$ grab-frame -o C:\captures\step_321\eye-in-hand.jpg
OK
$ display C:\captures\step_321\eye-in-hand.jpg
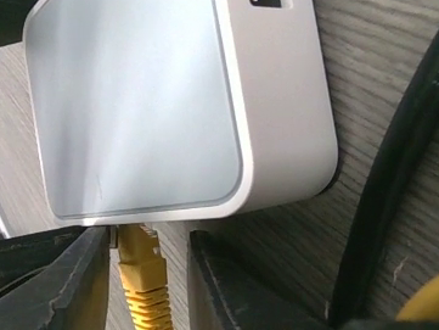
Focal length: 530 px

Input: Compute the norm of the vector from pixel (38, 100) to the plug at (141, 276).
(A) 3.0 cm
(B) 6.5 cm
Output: B
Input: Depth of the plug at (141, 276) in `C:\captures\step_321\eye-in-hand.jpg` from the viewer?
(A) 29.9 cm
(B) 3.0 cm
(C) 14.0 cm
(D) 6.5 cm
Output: C
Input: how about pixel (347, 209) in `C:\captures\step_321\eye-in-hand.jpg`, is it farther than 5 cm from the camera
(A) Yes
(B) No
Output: A
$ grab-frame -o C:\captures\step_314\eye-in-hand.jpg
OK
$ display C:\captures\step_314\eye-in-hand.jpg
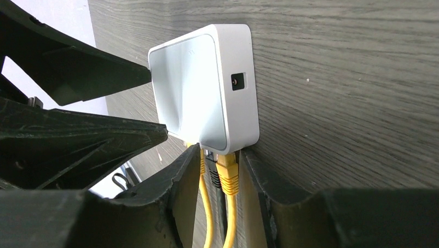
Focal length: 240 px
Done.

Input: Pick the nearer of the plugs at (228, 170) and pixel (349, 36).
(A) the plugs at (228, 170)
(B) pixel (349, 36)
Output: B
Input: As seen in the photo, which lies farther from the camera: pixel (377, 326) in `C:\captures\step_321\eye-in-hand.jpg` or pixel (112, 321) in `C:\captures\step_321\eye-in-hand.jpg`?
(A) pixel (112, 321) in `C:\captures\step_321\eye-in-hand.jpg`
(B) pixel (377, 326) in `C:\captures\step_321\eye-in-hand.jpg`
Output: A
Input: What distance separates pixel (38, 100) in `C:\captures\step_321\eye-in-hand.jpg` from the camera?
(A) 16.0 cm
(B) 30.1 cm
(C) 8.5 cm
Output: A
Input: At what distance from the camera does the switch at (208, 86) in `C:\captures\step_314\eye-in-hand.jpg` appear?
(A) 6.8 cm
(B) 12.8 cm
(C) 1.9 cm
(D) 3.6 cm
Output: B
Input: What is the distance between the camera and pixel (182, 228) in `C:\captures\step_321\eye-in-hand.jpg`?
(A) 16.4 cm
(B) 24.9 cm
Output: A
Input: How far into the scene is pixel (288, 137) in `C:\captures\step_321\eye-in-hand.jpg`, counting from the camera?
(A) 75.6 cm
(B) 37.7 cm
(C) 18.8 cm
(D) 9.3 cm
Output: D
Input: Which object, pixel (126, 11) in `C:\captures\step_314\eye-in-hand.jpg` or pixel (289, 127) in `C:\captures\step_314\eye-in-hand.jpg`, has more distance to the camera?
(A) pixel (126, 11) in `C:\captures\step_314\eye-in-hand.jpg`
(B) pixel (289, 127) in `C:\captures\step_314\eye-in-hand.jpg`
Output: A
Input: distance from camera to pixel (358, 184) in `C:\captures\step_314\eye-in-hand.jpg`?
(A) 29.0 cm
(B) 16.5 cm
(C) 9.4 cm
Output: C
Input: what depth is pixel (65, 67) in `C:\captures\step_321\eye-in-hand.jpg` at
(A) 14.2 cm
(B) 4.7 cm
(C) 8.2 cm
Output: A
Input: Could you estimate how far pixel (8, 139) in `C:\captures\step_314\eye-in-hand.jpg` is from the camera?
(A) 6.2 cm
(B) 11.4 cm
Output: B
